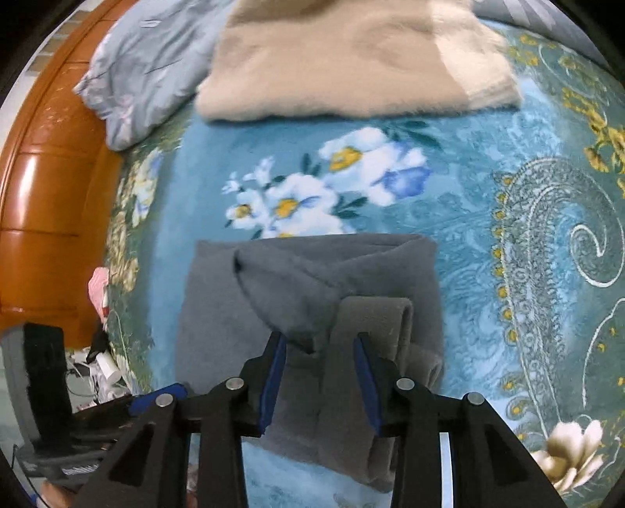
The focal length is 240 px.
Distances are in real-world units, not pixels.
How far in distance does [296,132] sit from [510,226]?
222 millimetres

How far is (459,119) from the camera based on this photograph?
145mm

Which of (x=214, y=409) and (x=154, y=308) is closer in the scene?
(x=214, y=409)

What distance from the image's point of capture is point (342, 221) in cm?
20.1

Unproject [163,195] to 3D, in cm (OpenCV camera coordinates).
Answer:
(-28.9, -14.5, 37.3)

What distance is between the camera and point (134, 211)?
18.54 inches

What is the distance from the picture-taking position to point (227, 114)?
248mm

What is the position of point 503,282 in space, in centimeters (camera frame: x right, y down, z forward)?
(13.4, 0.8, 13.3)

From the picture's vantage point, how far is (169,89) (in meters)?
0.34

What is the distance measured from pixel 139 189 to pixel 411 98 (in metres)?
0.62

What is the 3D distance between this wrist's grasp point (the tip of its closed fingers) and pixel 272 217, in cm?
14.7

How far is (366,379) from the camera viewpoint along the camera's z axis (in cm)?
8.6

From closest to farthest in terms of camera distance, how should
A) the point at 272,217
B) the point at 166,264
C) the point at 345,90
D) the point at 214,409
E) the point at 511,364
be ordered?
the point at 214,409, the point at 511,364, the point at 345,90, the point at 272,217, the point at 166,264

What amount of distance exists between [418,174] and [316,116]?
13.0 centimetres

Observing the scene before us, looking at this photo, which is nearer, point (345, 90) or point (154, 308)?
point (345, 90)

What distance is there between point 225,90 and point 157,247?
0.985ft

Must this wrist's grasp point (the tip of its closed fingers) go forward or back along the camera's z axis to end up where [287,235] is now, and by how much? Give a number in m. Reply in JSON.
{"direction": "forward", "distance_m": 0.096}

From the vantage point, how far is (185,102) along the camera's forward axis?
1.231 ft

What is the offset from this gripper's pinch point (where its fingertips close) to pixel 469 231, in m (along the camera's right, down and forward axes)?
(0.112, -0.066, 0.021)

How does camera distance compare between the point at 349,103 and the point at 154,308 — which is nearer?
the point at 349,103

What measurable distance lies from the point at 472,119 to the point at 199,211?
13.33 inches

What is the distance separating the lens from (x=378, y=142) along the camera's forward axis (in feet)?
0.61

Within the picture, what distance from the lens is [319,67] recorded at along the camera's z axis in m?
0.17

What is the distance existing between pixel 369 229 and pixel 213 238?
0.639ft

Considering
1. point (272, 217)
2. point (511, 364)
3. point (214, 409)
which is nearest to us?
point (214, 409)

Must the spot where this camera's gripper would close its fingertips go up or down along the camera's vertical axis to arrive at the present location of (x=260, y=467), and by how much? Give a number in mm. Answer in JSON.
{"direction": "down", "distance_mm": 232}

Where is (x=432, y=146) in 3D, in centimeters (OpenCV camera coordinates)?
(9.6, -10.3, 16.2)
